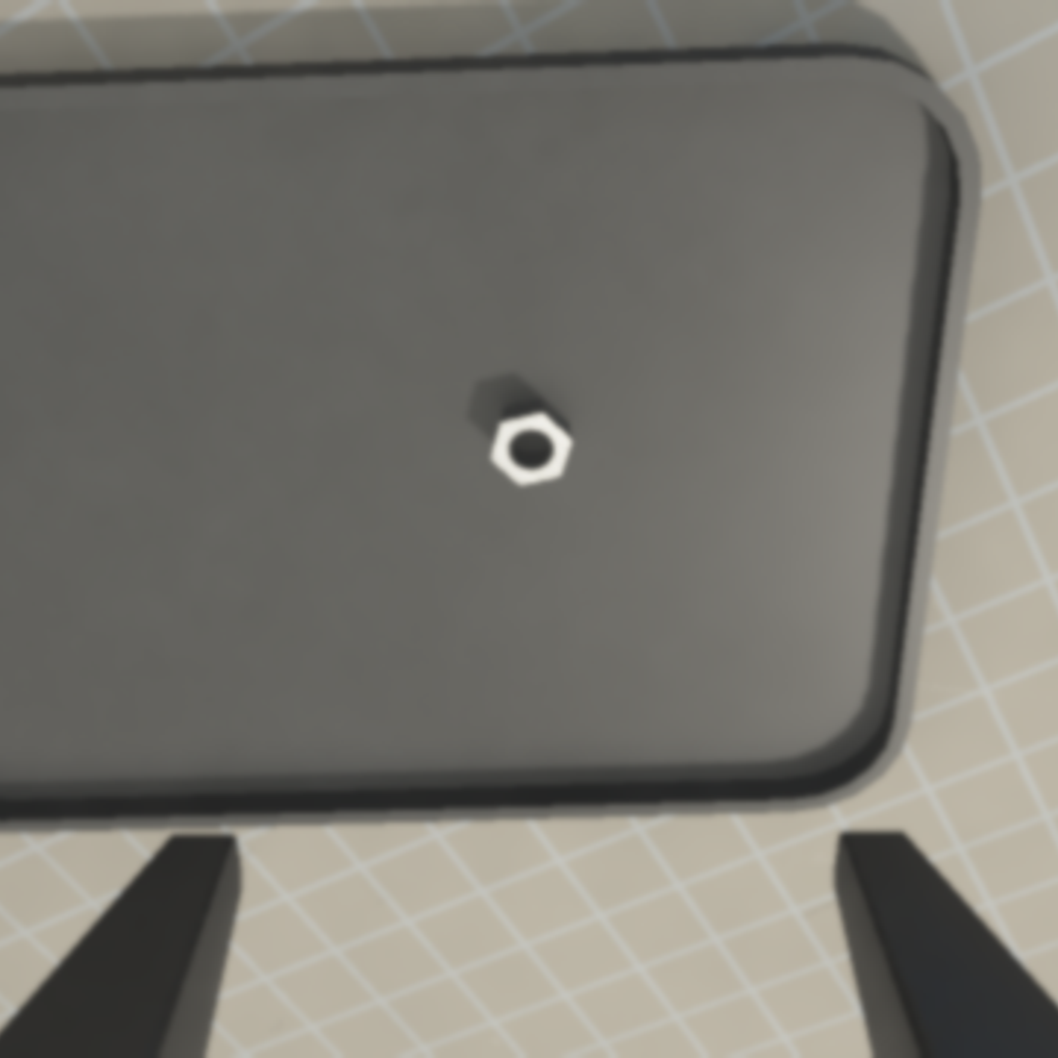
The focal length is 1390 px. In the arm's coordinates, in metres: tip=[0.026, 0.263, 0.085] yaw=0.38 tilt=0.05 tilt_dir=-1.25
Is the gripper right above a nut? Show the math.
Nut: pixel (530, 462)
Spot straight below the gripper: (537, 393)
Error right in the picture ≈ -0.002 m
Error up in the picture ≈ -0.012 m
Picture right, in the arm's axes = (cos(yaw), sin(yaw)) = (cos(0.38), sin(0.38)) = (0.929, 0.371)
Picture up, in the arm's axes = (-sin(yaw), cos(yaw)) = (-0.371, 0.929)
Move = error right · picture right + error up · picture up = -0.002 · (0.929, 0.371) + (-0.012) · (-0.371, 0.929) = (0.003, -0.012) m
New position = tip + move = (0.026, 0.263) + (0.003, -0.012) = (0.029, 0.251) m
Length of the move = √(0.003² + (-0.012)²) = 0.012 m
Lined up (within 0.02 m)? 0.012 < 0.02, so yes
